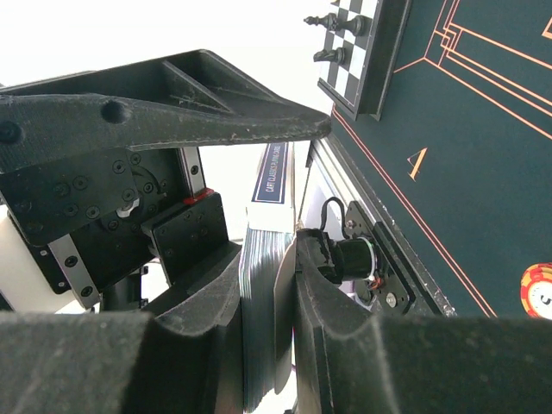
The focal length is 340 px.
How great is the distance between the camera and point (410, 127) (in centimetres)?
40.5

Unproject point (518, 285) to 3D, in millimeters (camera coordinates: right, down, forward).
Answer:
(204, 64, 282)

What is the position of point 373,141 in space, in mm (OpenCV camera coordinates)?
(141, -100, 494)

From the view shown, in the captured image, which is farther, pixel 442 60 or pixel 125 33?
pixel 125 33

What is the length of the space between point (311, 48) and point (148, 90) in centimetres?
50.2

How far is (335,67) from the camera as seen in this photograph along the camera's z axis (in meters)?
0.507

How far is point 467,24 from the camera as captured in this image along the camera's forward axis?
12.33 inches

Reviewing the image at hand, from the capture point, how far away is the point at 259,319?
10.5cm

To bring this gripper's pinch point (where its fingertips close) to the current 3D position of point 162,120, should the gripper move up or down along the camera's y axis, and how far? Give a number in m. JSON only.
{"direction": "up", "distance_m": 0.053}

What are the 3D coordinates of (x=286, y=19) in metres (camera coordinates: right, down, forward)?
(0.017, -0.308, 0.541)

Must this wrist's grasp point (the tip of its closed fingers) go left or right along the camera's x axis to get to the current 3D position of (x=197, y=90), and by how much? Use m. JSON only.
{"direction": "left", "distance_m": 0.032}

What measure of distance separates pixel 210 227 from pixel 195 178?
0.107ft

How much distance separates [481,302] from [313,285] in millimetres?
297

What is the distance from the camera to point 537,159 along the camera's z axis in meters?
0.258

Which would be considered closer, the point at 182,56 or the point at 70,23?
the point at 182,56

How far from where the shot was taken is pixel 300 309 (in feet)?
0.299

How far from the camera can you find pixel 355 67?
450 millimetres

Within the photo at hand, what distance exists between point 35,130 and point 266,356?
106 mm

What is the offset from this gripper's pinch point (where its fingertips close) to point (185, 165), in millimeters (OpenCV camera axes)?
(-51, -46, 44)

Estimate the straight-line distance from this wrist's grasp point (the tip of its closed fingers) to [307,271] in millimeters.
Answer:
38

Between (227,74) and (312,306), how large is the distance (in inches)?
4.66

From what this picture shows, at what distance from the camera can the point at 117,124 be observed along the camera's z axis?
0.121m

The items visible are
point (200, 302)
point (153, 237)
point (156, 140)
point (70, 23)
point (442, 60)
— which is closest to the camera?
point (200, 302)

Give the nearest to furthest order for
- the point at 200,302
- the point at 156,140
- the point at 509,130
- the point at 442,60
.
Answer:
the point at 200,302
the point at 156,140
the point at 509,130
the point at 442,60

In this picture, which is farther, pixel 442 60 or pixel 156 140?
pixel 442 60

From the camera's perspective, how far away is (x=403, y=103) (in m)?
0.417

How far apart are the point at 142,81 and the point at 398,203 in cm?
37.2
